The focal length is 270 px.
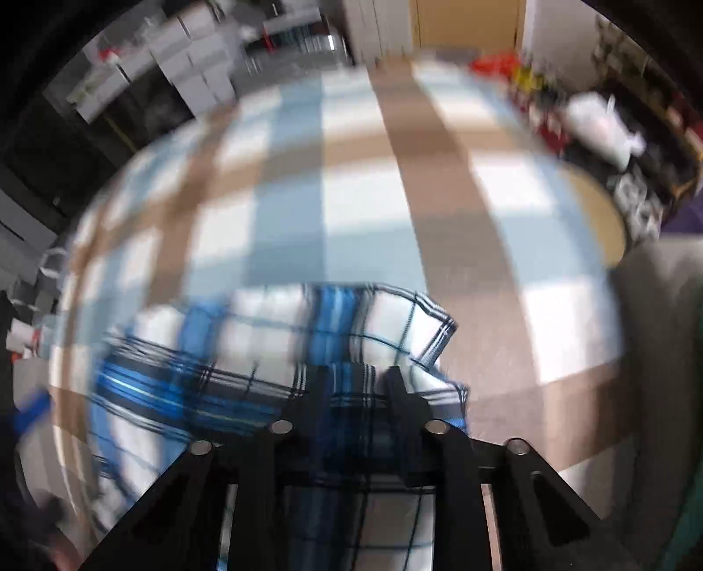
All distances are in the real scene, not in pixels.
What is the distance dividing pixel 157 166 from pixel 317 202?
0.29 meters

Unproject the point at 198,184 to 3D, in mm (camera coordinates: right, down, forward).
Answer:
(-171, -128, 229)

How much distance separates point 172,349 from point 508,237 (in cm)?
24.6

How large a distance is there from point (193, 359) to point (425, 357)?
144 mm

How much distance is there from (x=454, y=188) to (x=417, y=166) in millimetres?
37

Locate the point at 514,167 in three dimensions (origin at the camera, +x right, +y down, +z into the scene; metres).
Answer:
(0.135, -0.122, 0.190)

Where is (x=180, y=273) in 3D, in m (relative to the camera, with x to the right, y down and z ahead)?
(-0.151, -0.027, 0.191)

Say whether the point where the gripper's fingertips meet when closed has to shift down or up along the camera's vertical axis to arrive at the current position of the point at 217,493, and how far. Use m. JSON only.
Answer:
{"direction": "down", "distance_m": 0.020}

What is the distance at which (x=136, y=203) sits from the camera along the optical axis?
0.802 feet

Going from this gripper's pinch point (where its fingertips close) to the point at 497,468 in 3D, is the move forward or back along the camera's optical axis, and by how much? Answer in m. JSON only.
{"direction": "back", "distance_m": 0.063}

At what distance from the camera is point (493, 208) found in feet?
0.58

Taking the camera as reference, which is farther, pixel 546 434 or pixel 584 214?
pixel 584 214

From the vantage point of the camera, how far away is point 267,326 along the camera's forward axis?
0.511ft

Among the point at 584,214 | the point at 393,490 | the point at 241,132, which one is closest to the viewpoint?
the point at 393,490

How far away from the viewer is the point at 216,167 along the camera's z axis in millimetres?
234

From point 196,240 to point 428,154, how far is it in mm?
213

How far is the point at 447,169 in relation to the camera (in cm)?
19.4

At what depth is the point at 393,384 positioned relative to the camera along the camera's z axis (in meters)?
0.11

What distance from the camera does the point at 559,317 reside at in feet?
0.48

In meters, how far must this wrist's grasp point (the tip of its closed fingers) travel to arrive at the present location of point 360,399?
0.01

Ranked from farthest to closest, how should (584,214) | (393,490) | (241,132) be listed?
(241,132)
(584,214)
(393,490)

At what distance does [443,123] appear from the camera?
216mm

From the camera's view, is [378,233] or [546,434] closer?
[546,434]

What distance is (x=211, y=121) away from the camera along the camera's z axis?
0.927ft

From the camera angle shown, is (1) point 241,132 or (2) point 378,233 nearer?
(2) point 378,233

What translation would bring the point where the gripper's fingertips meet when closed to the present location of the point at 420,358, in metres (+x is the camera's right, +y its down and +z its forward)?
(0.031, -0.008, 0.013)

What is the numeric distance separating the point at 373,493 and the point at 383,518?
1.9 cm
